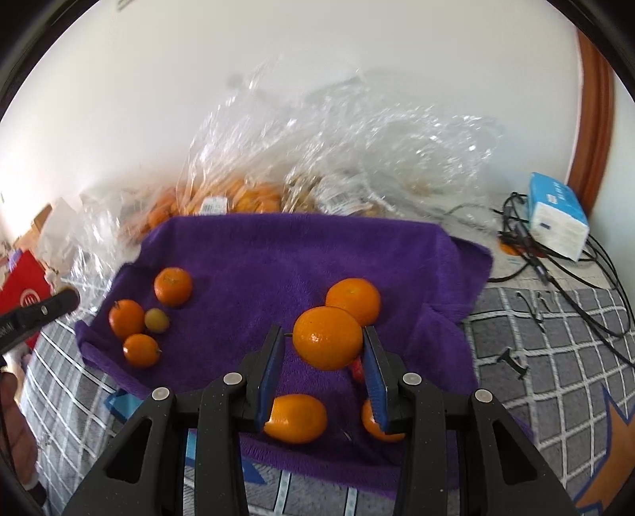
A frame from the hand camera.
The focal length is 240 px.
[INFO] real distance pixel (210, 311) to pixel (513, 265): 31.3 cm
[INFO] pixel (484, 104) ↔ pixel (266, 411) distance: 42.4 cm
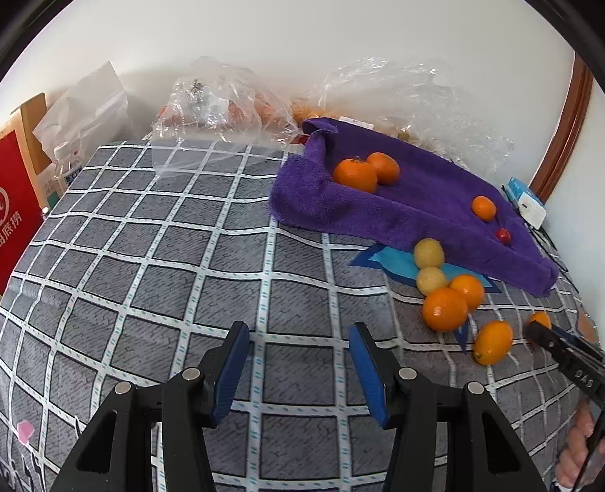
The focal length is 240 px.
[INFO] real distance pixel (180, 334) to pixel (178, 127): 24.3 cm
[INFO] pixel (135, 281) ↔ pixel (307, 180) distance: 13.7 cm
